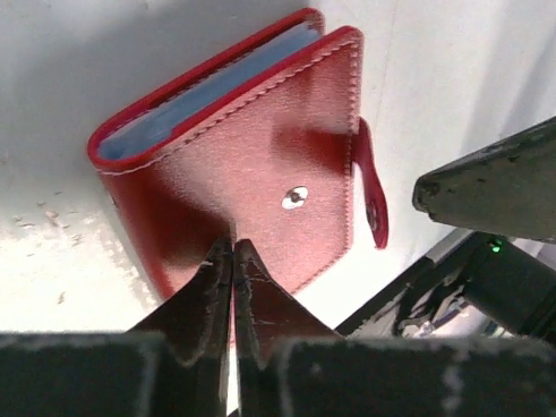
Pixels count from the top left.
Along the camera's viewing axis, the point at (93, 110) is 0.107 m out.
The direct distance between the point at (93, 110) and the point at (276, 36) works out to 0.054 m.
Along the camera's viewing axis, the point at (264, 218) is 0.152 m out.
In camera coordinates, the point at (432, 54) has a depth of 0.203 m.
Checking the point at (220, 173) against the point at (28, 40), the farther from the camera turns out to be the point at (220, 173).
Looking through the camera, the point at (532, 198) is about 0.128 m away.
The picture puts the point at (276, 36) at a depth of 0.132 m.
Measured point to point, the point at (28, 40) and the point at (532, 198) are 0.122 m apart.
